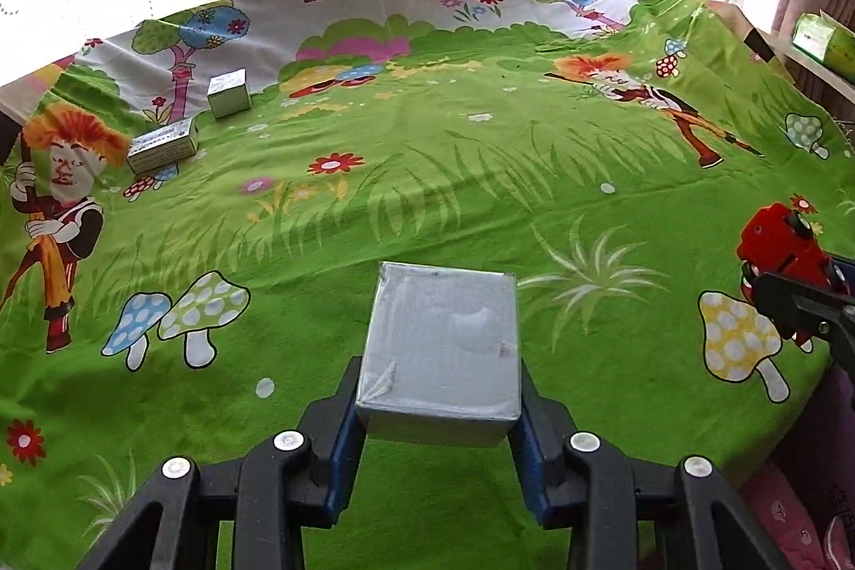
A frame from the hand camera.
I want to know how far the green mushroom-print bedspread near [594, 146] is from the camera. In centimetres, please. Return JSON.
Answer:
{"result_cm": 27.8}
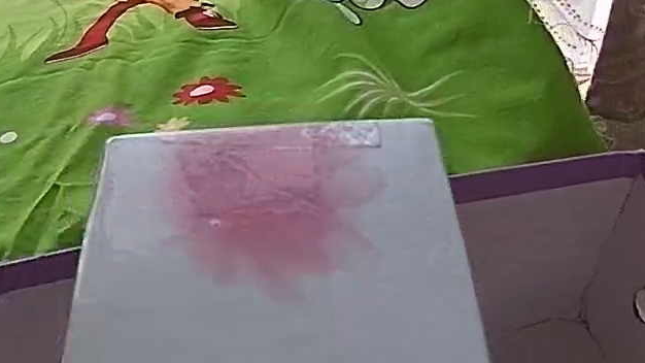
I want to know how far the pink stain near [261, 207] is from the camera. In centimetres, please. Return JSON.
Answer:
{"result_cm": 10.9}
